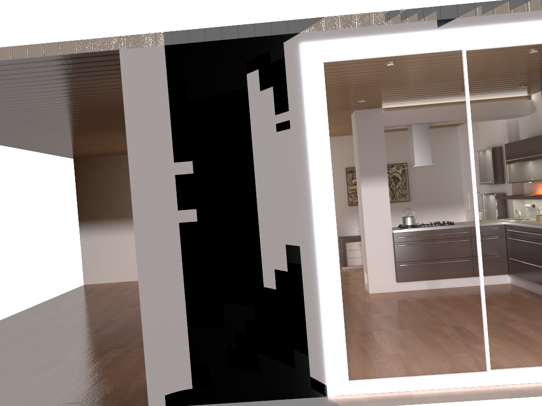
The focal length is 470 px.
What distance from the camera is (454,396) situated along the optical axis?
11.3ft

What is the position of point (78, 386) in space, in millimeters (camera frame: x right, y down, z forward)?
(-1680, 1602, 4099)

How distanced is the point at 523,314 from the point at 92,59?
5048 mm

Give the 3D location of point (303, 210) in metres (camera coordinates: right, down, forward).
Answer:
(0.24, 0.06, 3.47)

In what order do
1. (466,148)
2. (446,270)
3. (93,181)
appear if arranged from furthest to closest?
(93,181)
(466,148)
(446,270)

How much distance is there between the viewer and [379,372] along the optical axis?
3.85 metres

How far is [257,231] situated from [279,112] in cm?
89

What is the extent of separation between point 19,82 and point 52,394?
8.90ft

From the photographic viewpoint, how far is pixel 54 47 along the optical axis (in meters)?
3.52

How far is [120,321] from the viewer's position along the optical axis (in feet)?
20.9

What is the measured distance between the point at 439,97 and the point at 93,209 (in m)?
7.24

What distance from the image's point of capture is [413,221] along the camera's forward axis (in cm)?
687

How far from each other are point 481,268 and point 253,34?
2.41 metres

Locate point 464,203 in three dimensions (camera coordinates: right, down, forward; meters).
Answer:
(4.00, 0.01, 9.68)

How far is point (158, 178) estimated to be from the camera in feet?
11.5

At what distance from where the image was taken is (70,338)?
225 inches

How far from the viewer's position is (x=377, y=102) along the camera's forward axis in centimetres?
640

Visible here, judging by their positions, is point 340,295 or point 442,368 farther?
point 442,368

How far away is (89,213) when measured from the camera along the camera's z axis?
10011 millimetres

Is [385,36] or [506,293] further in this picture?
[506,293]

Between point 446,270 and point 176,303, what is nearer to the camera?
point 176,303

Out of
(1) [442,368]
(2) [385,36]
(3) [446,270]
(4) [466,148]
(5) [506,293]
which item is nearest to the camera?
(2) [385,36]

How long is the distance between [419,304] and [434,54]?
3200 millimetres
